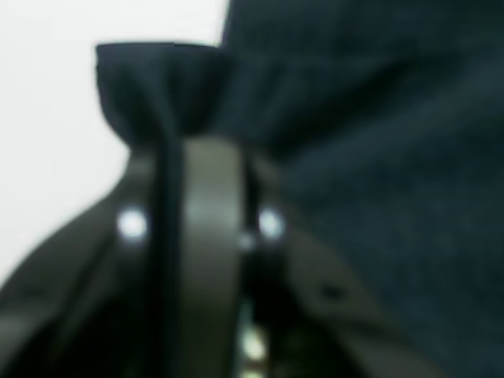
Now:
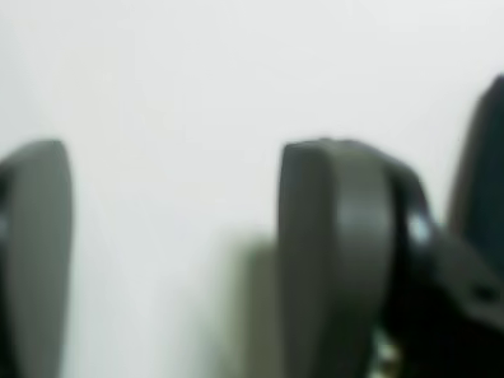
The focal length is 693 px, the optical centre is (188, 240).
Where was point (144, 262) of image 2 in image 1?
out of view
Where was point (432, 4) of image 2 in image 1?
hidden
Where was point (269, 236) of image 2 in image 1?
out of view
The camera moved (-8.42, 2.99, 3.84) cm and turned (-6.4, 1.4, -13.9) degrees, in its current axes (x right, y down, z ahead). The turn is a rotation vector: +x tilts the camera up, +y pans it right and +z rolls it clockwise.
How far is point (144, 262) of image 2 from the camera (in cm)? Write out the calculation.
In image 1: out of view, so can't triangulate
Estimated depth: about 15.3 cm
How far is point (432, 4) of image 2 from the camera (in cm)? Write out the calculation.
In image 1: hidden, so can't triangulate
Estimated depth: about 13.5 cm
